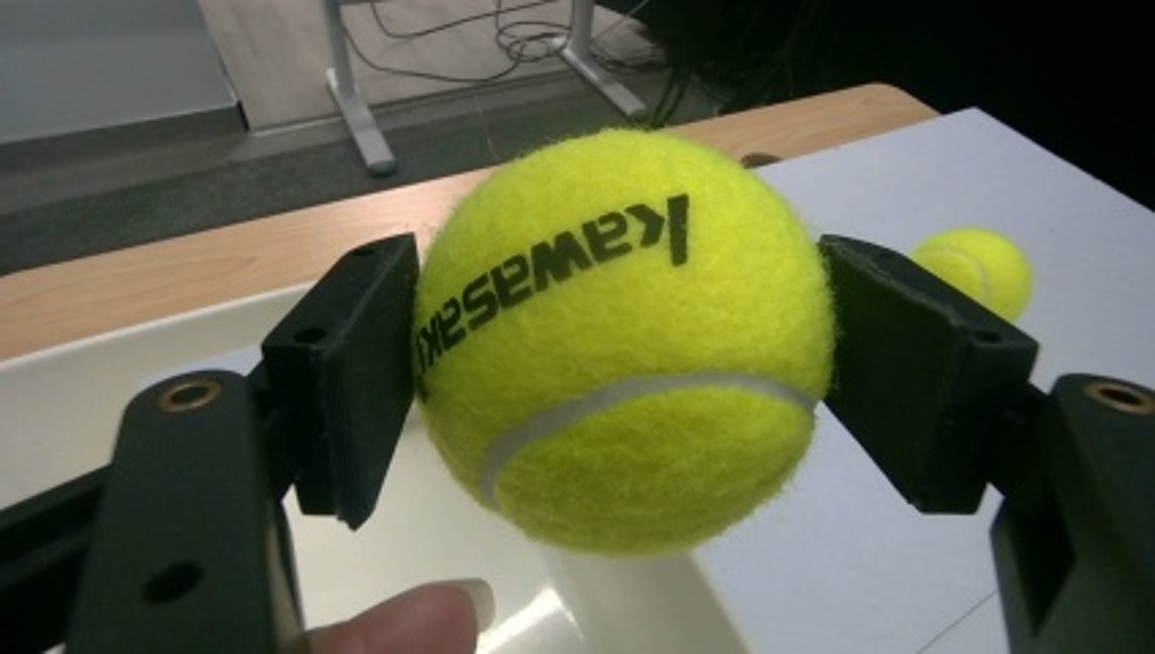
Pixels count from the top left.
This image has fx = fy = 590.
camera range to the tennis ball located at (622, 320) (meters) = 0.08
width of the tennis ball located at (622, 320) in scene (meters) = 0.07
